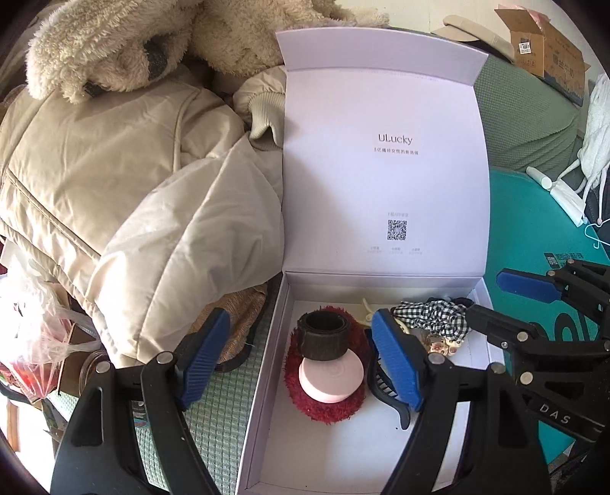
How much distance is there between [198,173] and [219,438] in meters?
0.251

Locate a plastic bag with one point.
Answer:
(38, 335)

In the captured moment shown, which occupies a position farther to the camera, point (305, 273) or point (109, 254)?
point (305, 273)

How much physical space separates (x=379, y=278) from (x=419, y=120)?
0.562 ft

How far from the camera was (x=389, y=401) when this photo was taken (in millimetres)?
174

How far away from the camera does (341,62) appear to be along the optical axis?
19.5 centimetres

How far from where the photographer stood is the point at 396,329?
9.0 cm

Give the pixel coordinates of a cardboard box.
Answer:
(545, 45)

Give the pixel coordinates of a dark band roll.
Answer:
[324,339]

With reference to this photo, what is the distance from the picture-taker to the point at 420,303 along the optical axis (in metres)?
0.217

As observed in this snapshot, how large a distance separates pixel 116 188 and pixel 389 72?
0.290 m

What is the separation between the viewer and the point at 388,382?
188mm

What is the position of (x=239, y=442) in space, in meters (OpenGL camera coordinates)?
(-0.061, -0.197, -0.167)

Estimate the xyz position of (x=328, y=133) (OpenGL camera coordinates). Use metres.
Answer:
(0.027, 0.112, -0.216)

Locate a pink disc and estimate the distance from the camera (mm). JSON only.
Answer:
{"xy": [329, 380], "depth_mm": 157}

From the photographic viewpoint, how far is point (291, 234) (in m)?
0.234

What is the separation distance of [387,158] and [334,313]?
153mm

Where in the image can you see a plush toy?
(114,45)

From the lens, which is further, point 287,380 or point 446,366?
point 287,380

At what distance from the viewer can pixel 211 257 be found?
0.138m

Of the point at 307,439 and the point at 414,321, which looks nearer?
the point at 307,439

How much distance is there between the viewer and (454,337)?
0.561 feet

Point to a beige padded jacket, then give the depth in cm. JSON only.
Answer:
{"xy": [133, 190], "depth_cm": 15.1}
